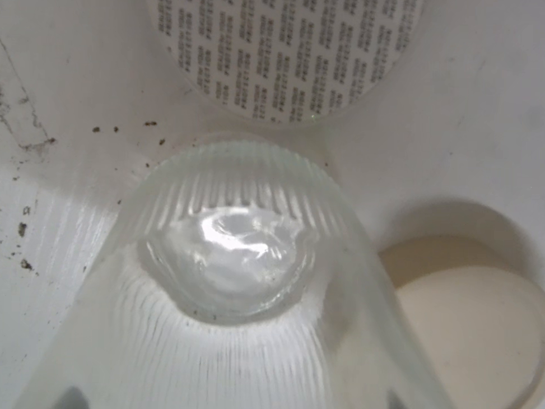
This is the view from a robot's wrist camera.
(1) Give the 3D distance separating point (122, 171) and point (532, 42). A rough figure will do.
Solution: My estimate is 137 mm.
(2) Give the 3D distance separating point (337, 142) and point (186, 136). A rough figure will do.
Solution: My estimate is 51 mm.
(3) Give the 3D distance separating point (5, 381) and point (535, 157). A rough figure will do.
Solution: My estimate is 217 mm.
(4) How far back from the lens is point (122, 171)? A rough figure will do.
Solution: The depth is 124 mm.
(5) When you look at this picture and think about how far things are from the camera, which would you say is nearer, point (5, 381) or point (532, 42)?
Solution: Point (532, 42) is in front.
(6) Okay, point (37, 353) versus point (186, 136): which one's closer to the camera?
Solution: It's point (186, 136).
